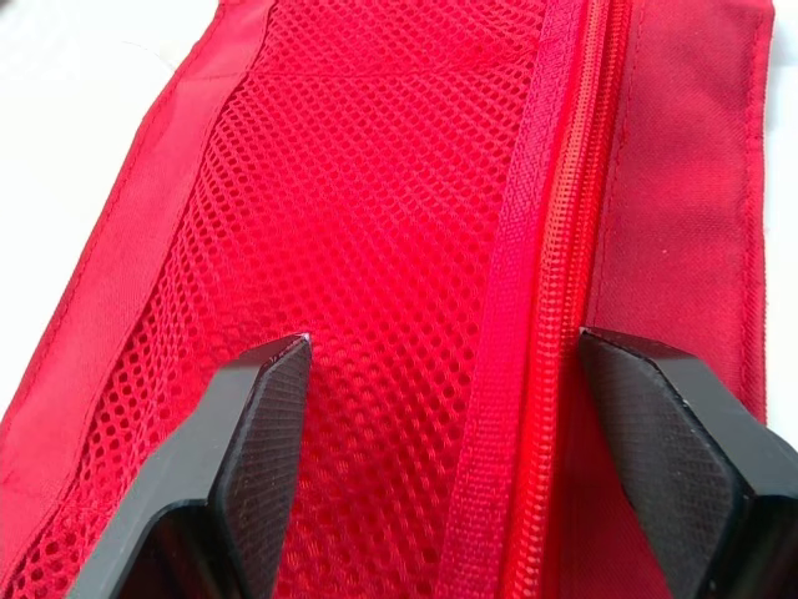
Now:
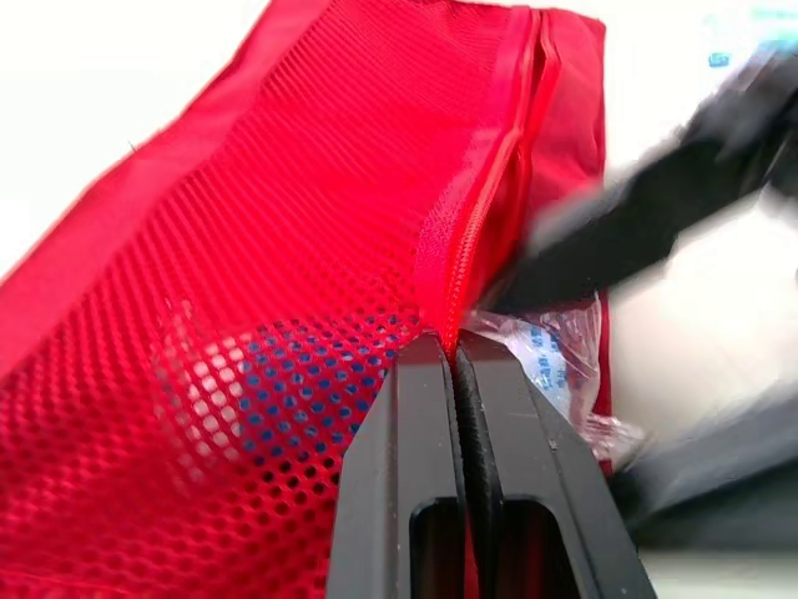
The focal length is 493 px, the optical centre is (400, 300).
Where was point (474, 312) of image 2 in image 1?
moved
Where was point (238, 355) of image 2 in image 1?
moved
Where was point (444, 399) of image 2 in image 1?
on the gripper
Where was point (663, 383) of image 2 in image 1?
out of view
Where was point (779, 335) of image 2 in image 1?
out of view
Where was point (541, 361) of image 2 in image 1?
out of view
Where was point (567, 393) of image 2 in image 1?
out of view
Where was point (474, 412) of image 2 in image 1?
on the gripper
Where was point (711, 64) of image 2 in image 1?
out of view
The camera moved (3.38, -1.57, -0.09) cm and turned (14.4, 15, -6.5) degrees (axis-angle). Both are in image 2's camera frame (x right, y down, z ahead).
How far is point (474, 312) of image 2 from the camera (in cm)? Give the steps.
In image 1: it moved, so can't triangulate
Depth ~ 11.1 cm
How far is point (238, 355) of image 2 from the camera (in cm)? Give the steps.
In image 1: it moved, so can't triangulate
Depth ~ 11.6 cm
